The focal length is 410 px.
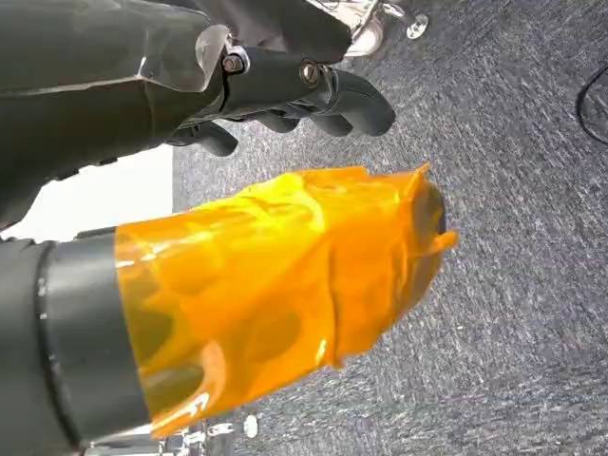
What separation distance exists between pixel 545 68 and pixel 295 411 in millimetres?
687

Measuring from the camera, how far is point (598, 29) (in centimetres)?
47.5

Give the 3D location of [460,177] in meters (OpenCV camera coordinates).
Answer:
(0.220, -0.072, 0.586)

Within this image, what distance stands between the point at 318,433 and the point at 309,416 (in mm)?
34

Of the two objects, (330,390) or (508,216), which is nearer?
(508,216)

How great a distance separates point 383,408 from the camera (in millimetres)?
629

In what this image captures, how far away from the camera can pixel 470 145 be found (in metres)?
0.582

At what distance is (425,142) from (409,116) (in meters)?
0.062

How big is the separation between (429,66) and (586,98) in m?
0.247

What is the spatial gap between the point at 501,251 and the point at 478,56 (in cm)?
28.4

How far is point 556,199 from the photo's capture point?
484mm

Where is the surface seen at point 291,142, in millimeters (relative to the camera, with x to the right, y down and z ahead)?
(-31, -196, 929)

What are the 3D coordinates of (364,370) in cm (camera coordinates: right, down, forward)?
(9.8, 23.4, 66.8)

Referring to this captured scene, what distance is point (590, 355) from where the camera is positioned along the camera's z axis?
0.431 m

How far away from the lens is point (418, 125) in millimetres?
659

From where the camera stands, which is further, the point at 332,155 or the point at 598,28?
the point at 332,155

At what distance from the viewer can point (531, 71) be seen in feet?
1.734

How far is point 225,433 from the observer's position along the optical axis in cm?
91.8

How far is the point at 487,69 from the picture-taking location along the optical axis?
57.7cm

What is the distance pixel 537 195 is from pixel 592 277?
4.44 inches

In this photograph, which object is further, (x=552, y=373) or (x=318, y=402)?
(x=318, y=402)
